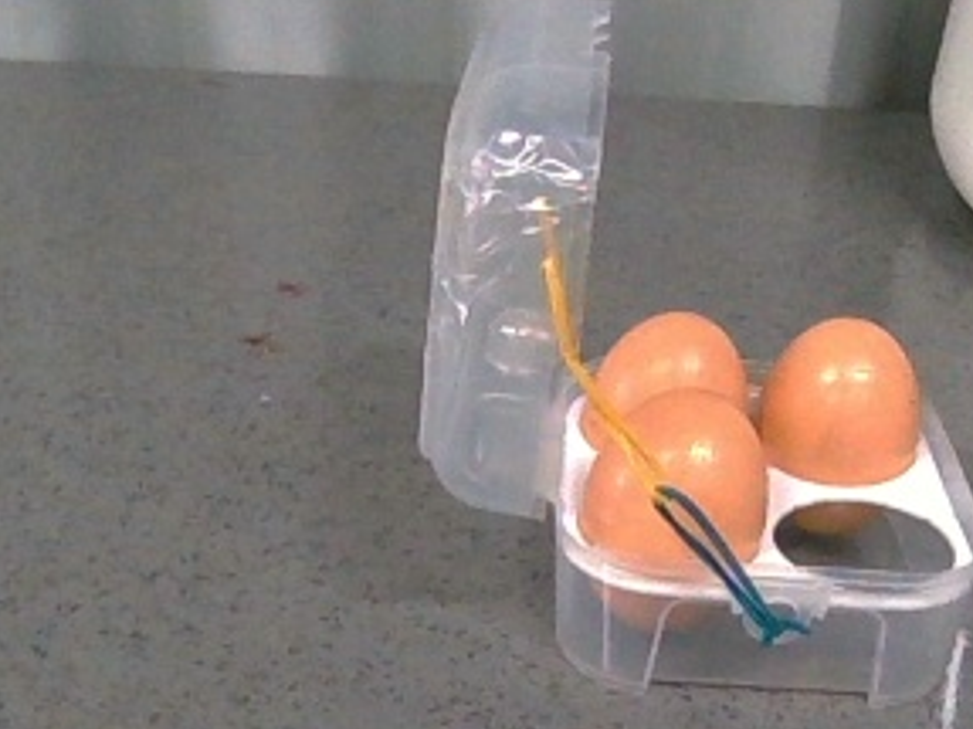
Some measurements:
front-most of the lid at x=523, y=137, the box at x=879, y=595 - the lid
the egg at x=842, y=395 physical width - 0.039 metres
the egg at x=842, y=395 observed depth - 0.334 metres
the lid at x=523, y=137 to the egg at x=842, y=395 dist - 0.116 metres
